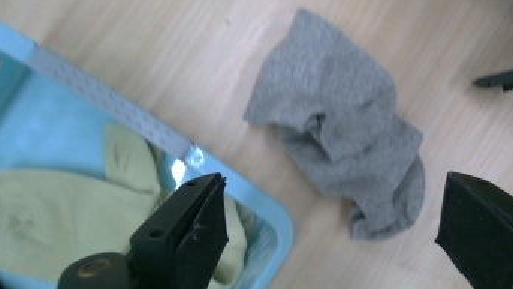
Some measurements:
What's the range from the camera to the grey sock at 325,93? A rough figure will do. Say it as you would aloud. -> twenty-four centimetres
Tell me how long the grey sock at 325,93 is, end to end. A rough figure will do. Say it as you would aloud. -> fifteen centimetres
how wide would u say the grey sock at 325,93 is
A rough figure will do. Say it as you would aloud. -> nine centimetres
